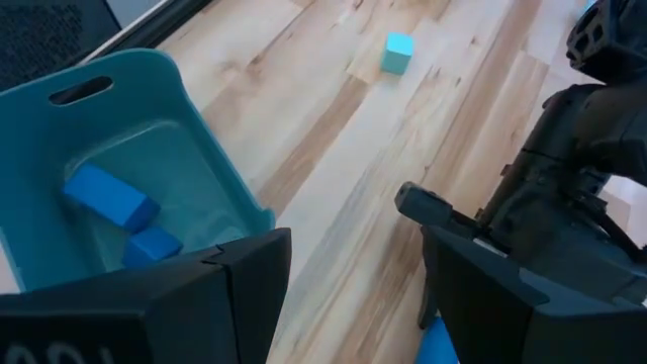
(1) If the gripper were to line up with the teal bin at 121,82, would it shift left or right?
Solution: Left.
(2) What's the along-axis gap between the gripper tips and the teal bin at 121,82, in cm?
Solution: 18.7 centimeters.
